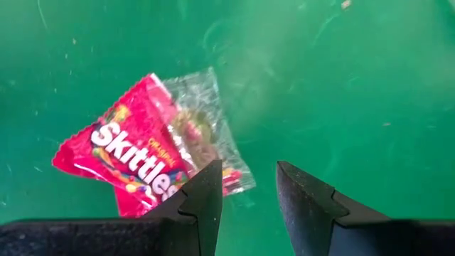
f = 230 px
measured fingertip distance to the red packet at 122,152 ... 2.7 inches
